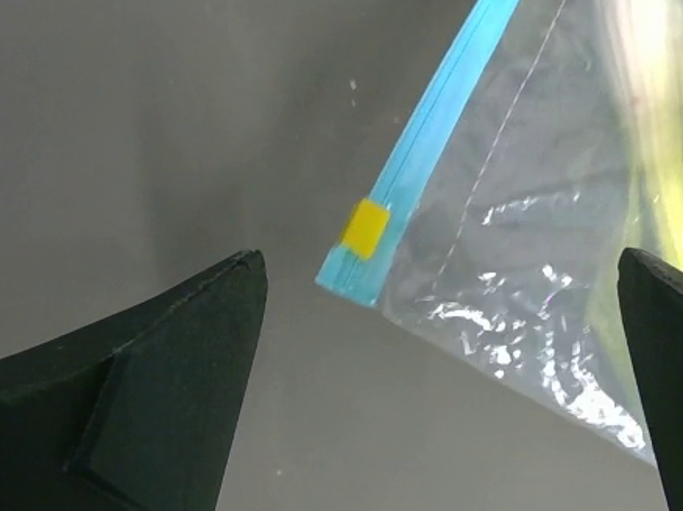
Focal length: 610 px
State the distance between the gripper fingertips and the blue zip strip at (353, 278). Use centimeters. 3.6
